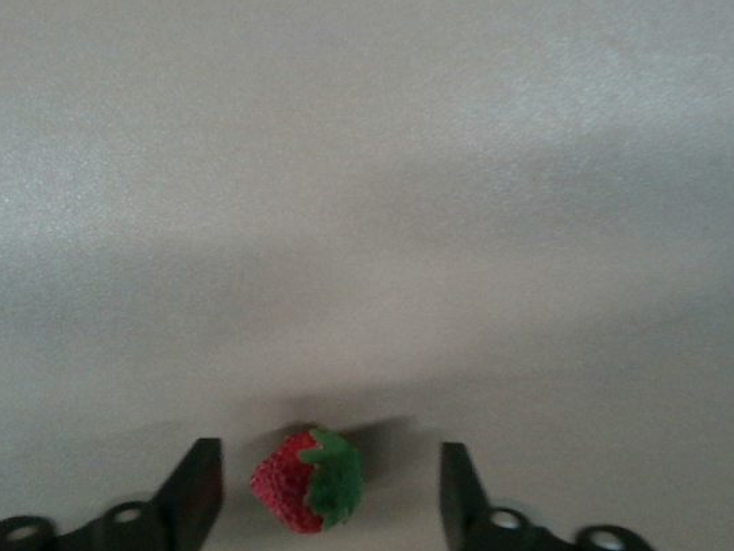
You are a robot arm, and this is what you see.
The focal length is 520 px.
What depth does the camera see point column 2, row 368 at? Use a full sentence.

Point column 2, row 368 appears at a camera distance of 0.169 meters.

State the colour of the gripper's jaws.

The gripper's jaws are black.

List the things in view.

A strawberry, two gripper jaws, a plain pale surface

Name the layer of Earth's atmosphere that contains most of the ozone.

Most of the ozone is in the stratosphere.

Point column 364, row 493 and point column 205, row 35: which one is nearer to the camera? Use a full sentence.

For point column 364, row 493 versus point column 205, row 35, closer to the camera is point column 205, row 35.

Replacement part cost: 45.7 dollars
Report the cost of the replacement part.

The replacement part costs 45.7 dollars.

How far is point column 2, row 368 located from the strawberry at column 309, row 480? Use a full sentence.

A string stretched from point column 2, row 368 to the strawberry at column 309, row 480 would measure 0.108 meters.

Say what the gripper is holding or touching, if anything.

Nothing

